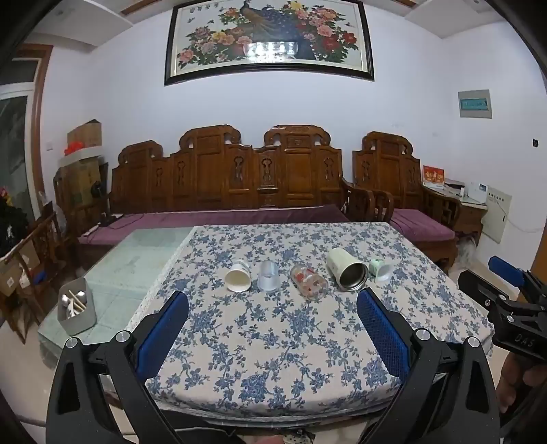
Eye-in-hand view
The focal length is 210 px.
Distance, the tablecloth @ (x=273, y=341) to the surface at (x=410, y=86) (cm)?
226.9
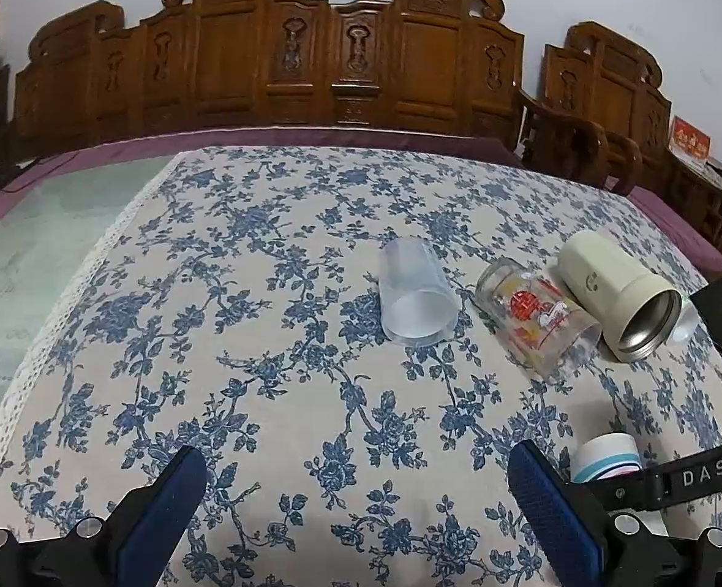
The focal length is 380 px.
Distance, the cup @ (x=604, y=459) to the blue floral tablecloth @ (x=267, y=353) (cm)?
24.9
